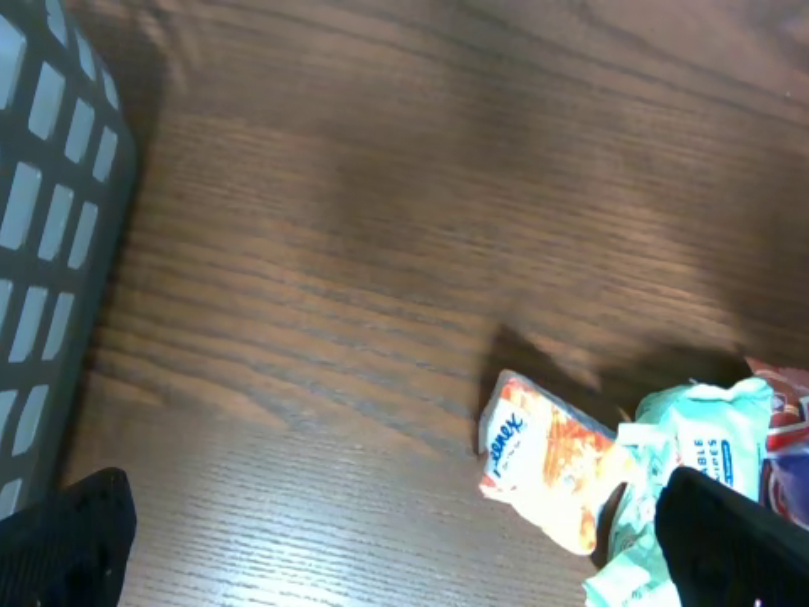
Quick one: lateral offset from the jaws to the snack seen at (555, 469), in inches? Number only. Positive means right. 2.5
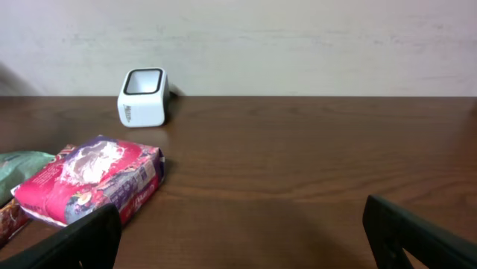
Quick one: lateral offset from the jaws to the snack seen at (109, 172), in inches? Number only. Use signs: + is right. -5.9
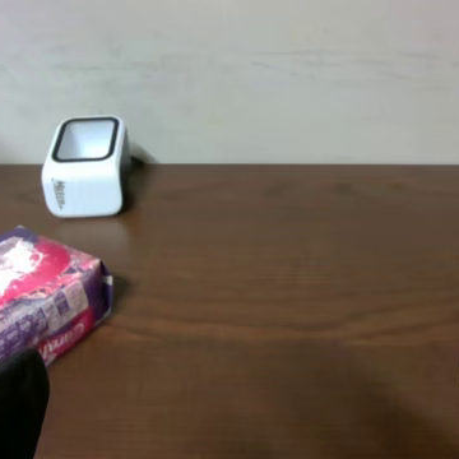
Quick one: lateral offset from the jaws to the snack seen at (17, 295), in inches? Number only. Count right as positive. -6.2
